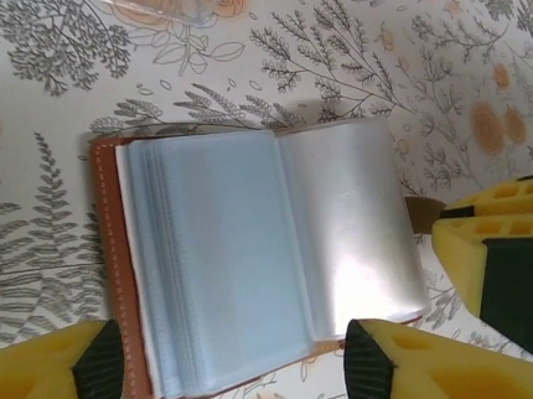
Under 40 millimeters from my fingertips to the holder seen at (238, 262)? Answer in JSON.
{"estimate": false}
